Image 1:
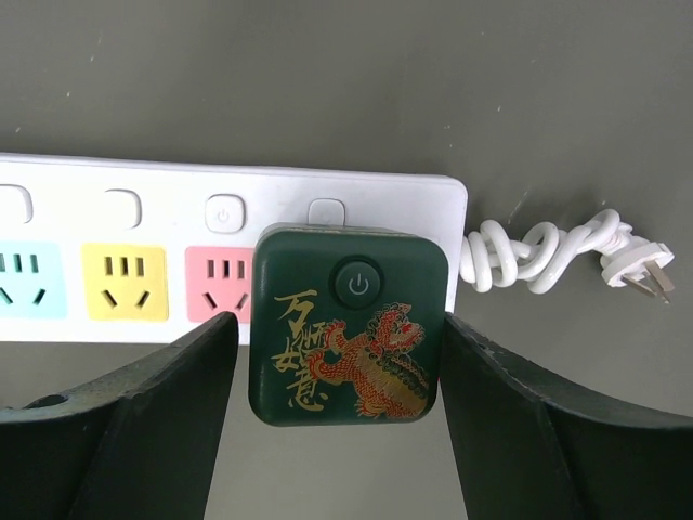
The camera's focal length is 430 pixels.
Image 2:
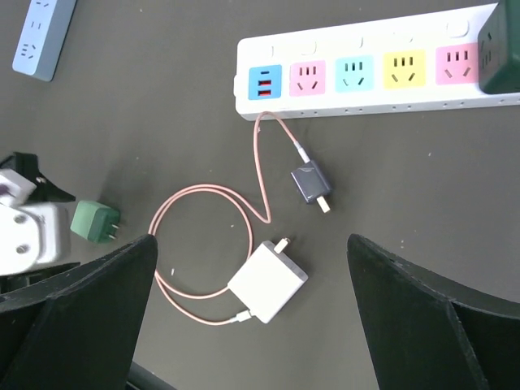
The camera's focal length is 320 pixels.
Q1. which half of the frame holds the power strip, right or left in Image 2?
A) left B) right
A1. B

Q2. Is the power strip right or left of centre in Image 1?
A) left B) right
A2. A

